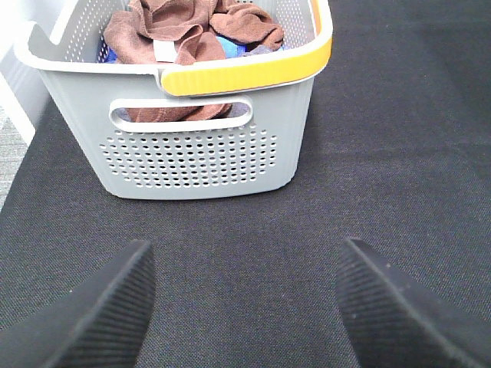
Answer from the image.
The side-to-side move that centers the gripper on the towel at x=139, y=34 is 13 cm left.
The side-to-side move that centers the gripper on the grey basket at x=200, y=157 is 4 cm left.
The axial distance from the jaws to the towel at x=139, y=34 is 41 cm.
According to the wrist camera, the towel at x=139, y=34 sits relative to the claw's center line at 6 cm up.
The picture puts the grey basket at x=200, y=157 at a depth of 36 cm.
